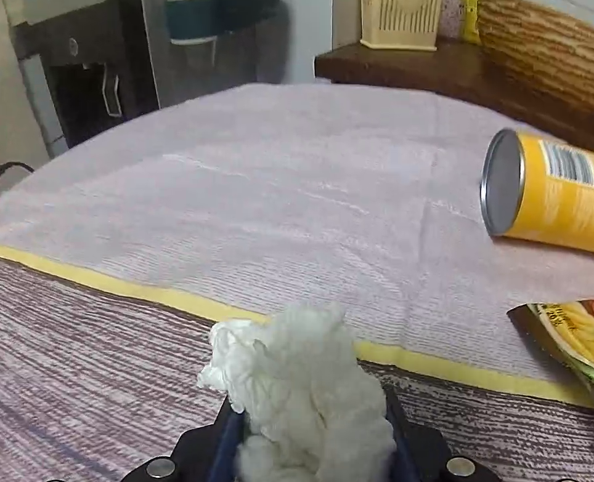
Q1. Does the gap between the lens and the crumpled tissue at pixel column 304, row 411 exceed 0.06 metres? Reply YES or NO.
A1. YES.

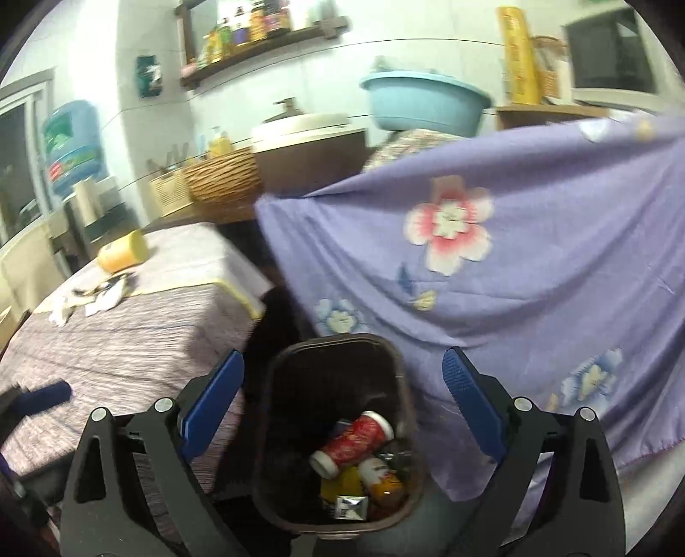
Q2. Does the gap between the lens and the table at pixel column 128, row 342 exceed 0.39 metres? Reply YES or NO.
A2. NO.

